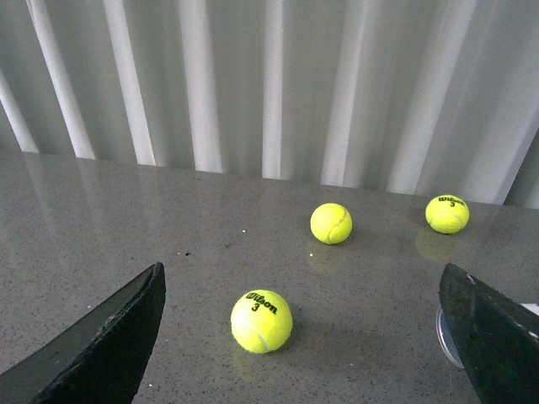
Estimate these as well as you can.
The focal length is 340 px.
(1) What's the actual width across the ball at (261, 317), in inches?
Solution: 2.6 inches
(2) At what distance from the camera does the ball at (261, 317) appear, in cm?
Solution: 34.8 centimetres
